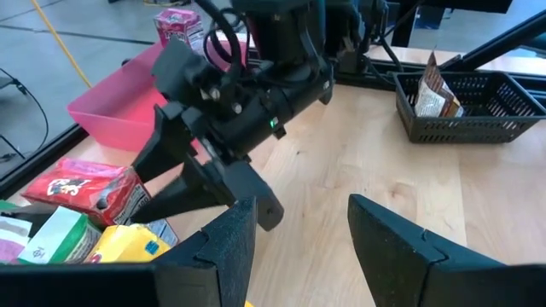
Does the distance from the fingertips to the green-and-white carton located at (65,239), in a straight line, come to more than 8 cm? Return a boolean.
true
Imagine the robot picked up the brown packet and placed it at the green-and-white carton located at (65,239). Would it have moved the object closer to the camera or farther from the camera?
closer
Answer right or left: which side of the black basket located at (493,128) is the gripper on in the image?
left
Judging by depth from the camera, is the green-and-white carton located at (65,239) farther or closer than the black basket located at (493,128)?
closer
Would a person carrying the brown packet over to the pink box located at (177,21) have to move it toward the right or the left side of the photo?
left
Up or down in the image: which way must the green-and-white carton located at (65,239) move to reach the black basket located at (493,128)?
up
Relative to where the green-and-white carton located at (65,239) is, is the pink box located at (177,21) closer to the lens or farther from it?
farther
